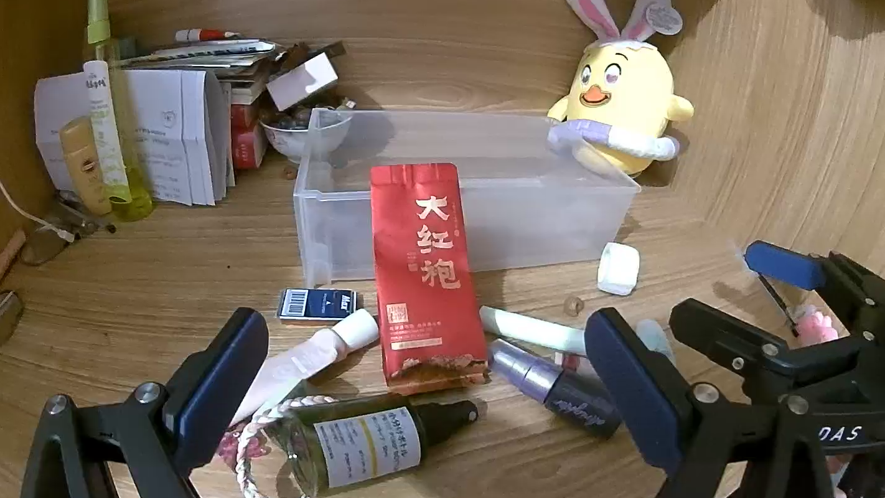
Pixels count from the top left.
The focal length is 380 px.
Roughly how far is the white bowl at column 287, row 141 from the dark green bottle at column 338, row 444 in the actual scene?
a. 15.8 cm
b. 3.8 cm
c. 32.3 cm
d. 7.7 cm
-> c
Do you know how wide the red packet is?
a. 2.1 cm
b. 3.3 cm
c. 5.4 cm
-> c
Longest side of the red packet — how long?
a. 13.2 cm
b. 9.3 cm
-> a
